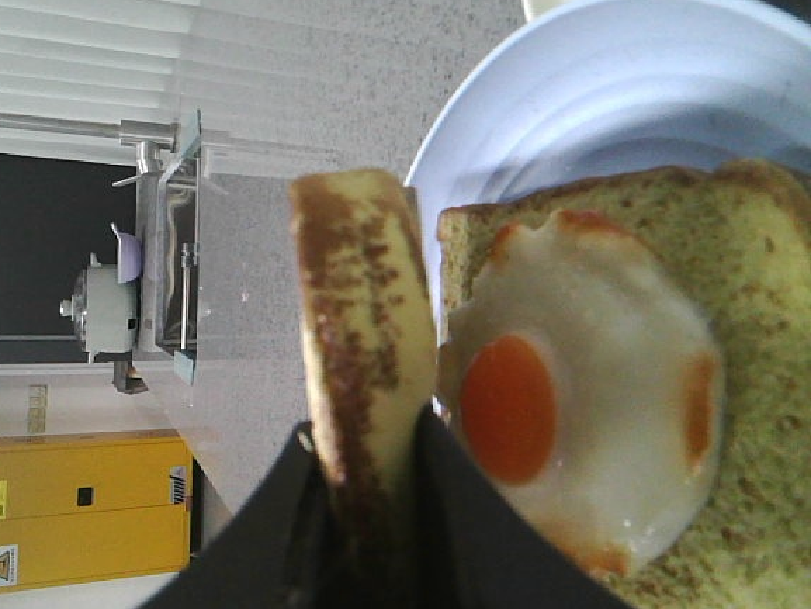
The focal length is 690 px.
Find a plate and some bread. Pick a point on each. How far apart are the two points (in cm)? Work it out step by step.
Plate: pixel (634, 78), depth ≈ 17.5 cm
Bread: pixel (368, 332), depth ≈ 9.5 cm
Gap in the image plane ≈ 8.9 cm
Depth gap = 17.5 - 9.5 = 8.0 cm
Straight-line distance = √(gap in the image plane² + depth gap²) = √(8.9² + 8.0²) = 12.0 cm
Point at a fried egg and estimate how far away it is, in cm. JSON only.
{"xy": [581, 391], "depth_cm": 15.4}
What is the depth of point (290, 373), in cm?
48.2
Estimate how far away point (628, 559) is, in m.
0.142
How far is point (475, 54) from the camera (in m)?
0.268
